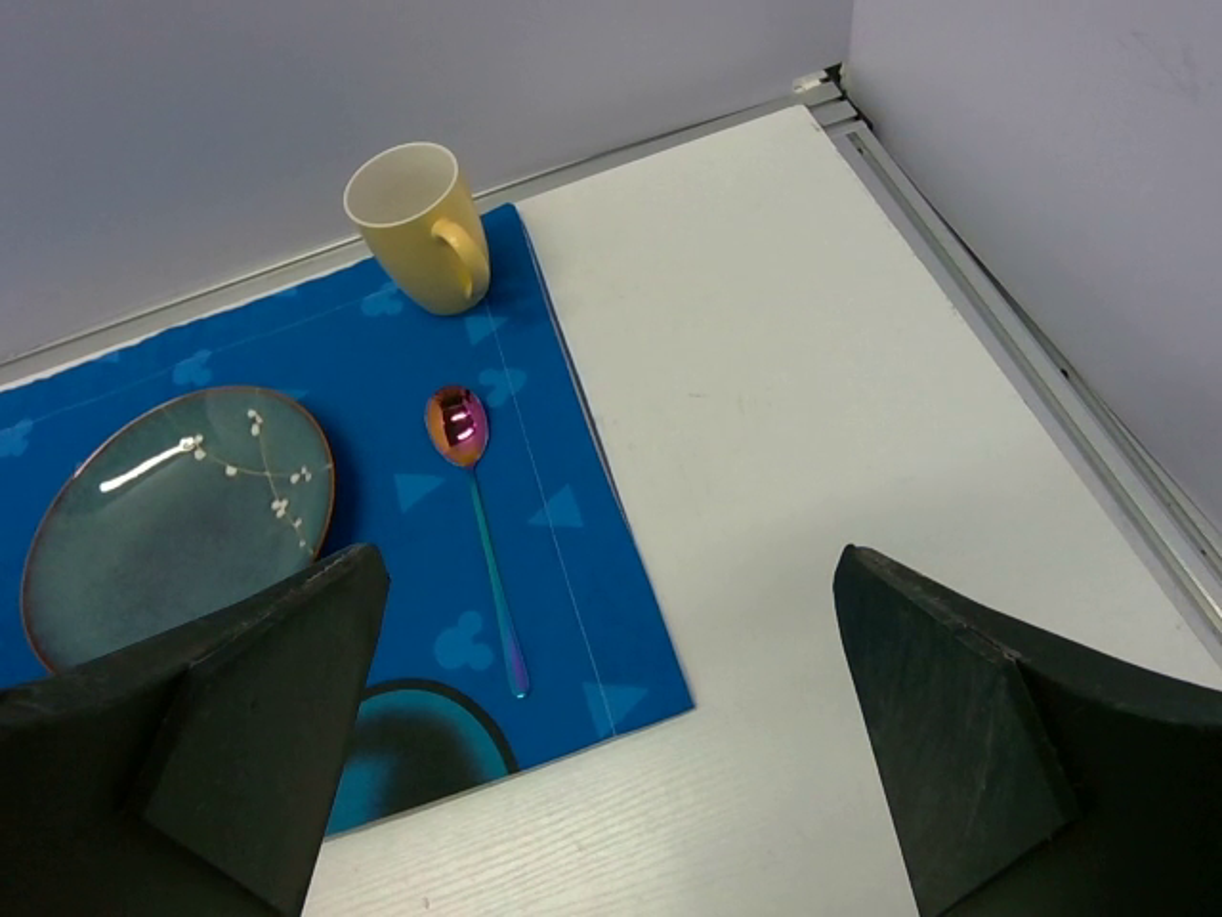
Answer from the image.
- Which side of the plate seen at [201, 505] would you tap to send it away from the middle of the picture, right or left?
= right
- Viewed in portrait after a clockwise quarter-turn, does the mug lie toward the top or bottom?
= top
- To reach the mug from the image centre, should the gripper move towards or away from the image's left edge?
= towards
